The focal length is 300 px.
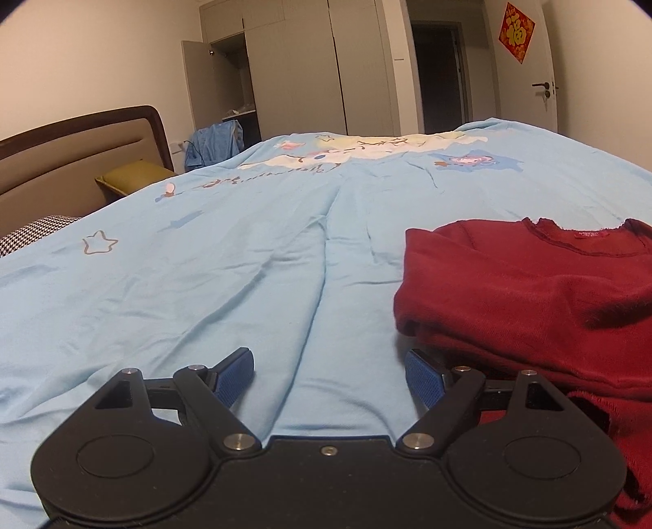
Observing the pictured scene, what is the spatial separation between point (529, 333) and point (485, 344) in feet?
0.09

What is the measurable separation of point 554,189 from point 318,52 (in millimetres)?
2637

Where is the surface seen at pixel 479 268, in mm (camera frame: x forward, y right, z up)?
(212, 113, 10)

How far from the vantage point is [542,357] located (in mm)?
122

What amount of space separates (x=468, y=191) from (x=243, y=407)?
0.46 m

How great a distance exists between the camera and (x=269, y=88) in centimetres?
241.3

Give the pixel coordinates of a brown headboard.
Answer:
[73,162]

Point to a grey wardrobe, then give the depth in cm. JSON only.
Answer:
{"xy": [294, 70], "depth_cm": 229.2}

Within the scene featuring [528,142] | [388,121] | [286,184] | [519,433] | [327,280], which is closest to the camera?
[519,433]

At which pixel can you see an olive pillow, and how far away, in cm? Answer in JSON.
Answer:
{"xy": [134, 175], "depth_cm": 132.5}

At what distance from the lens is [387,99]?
7.687 ft

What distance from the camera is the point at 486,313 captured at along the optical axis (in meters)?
0.15

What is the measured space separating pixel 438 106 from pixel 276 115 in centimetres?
241.8

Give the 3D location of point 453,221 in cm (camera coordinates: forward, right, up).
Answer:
(34.3, 15.0, 7.2)

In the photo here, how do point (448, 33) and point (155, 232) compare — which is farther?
point (448, 33)

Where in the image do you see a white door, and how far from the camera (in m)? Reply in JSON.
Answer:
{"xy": [529, 80], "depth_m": 1.576}

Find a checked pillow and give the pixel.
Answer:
(33,235)

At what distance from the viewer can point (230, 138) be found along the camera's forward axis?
7.337 feet

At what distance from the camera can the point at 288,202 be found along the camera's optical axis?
0.49m

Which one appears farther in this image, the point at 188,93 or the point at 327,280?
the point at 188,93

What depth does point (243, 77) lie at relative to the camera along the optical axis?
2.89 m

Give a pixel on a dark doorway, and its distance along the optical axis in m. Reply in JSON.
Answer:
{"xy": [440, 73], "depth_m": 3.307}

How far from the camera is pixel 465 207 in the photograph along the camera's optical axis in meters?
0.38
